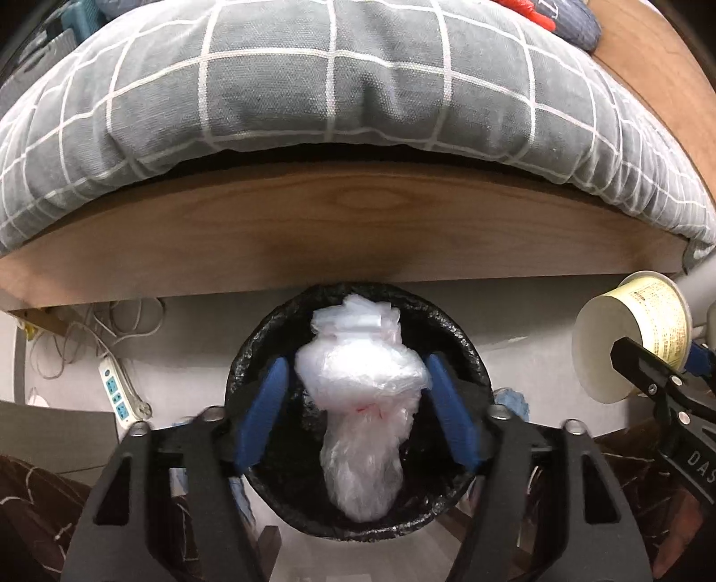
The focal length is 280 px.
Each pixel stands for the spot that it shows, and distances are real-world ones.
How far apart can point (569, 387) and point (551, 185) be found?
66.9cm

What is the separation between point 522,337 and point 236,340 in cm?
64.8

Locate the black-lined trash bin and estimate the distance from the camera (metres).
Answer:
(465, 353), 0.284 metres

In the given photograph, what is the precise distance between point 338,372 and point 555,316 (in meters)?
0.752

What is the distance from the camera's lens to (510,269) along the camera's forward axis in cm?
30.1

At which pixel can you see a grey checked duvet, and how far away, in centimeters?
(339, 90), 8.3 centimeters

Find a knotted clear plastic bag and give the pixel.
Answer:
(362, 394)

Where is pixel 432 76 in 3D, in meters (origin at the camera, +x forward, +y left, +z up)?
(0.080, -0.031, 0.085)

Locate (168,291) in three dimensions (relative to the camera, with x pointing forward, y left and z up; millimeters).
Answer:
(262, 213, 3)

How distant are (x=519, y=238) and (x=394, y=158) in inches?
6.37

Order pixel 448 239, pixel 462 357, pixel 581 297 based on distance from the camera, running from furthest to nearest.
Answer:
pixel 581 297 → pixel 462 357 → pixel 448 239

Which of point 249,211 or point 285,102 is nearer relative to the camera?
point 285,102

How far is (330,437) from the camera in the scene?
0.104 meters

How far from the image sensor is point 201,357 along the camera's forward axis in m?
0.492

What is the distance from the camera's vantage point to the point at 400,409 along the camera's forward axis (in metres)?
0.105

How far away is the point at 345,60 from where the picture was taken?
75mm

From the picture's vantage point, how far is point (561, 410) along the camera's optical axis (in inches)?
20.54

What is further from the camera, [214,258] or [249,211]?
[214,258]

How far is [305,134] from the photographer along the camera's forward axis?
9.7 centimetres

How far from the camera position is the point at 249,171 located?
5.32 inches
